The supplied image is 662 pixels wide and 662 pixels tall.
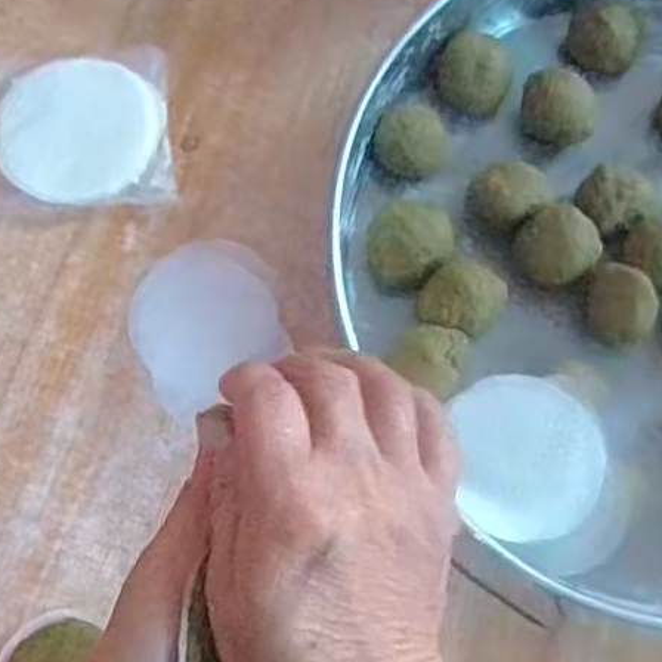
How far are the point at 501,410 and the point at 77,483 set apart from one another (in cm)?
25.8

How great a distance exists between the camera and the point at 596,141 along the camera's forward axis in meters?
0.599

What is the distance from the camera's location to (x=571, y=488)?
1.554 feet

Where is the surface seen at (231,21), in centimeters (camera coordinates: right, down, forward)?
(-7.1, -21.8, 61.9)

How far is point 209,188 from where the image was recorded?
22.71 inches

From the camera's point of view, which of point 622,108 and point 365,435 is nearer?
point 365,435

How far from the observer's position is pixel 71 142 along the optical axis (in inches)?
22.73

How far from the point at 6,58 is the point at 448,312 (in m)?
0.351

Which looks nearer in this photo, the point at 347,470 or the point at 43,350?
the point at 347,470

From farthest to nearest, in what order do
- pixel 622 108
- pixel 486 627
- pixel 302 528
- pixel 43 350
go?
pixel 622 108
pixel 43 350
pixel 486 627
pixel 302 528

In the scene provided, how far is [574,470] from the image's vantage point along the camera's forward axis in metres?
0.475

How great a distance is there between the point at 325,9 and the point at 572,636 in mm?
451

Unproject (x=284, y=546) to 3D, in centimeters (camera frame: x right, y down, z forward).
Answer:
(-1.3, 6.0, 23.5)

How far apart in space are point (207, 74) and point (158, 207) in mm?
105

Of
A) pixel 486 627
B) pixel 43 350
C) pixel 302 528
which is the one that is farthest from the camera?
pixel 43 350

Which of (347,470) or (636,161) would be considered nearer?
(347,470)

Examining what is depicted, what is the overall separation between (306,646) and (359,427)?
6.8cm

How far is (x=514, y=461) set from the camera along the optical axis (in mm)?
481

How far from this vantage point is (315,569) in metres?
0.235

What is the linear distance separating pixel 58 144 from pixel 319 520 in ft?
1.388

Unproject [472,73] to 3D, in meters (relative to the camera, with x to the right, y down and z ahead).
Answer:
(0.090, -0.165, 0.564)

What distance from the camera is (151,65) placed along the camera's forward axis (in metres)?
0.601

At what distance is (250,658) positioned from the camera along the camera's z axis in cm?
24.0
